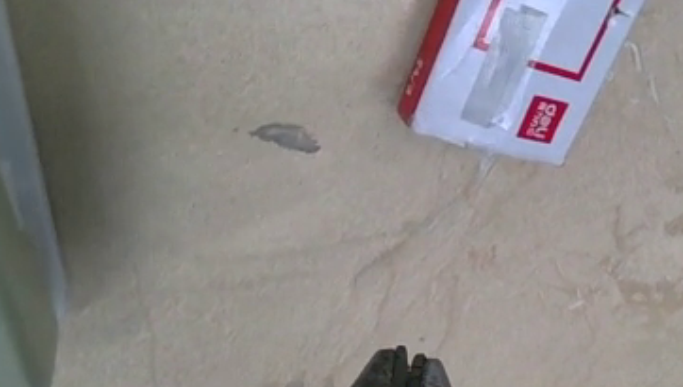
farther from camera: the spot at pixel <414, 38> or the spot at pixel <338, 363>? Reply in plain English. In this photo, of the spot at pixel <414, 38> and the spot at pixel <338, 363>, the more distant one is the spot at pixel <338, 363>.
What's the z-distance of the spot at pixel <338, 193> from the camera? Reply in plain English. The image puts the spot at pixel <338, 193> at a depth of 18.8 centimetres.
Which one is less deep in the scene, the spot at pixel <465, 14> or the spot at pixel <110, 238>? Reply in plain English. For the spot at pixel <465, 14> versus the spot at pixel <110, 238>, closer to the camera is the spot at pixel <465, 14>.
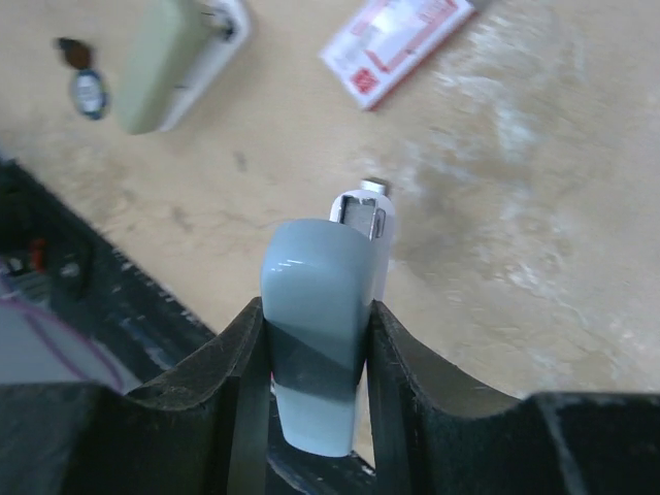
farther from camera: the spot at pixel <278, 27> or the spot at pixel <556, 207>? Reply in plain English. In this photo, of the spot at pixel <278, 27> and the spot at pixel <556, 207>, the more distant one is the spot at pixel <278, 27>.
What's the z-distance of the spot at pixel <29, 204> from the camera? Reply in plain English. The image puts the spot at pixel <29, 204> at a depth of 41.3 centimetres.
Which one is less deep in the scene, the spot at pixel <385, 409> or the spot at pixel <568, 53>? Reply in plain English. For the spot at pixel <385, 409> versus the spot at pixel <568, 53>, closer to the camera is the spot at pixel <385, 409>.
